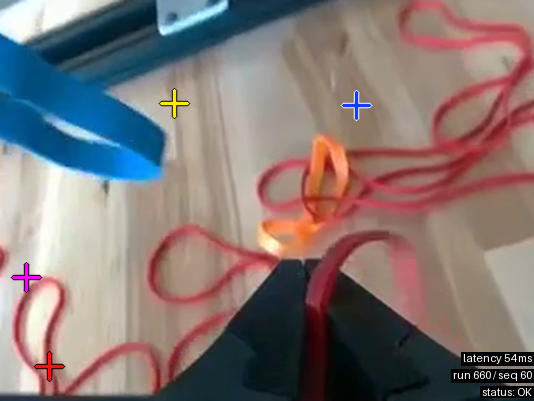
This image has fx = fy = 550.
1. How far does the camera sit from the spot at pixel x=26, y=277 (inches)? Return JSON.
{"result_in": 11.9}
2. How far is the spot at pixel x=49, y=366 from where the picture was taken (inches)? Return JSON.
{"result_in": 10.3}
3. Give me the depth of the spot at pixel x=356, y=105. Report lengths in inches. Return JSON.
{"result_in": 11.4}
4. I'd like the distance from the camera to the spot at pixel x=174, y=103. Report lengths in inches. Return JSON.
{"result_in": 13.5}
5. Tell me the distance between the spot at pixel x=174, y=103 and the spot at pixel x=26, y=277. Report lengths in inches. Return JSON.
{"result_in": 5.3}
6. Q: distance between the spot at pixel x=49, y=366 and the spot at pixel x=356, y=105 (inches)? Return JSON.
{"result_in": 7.9}
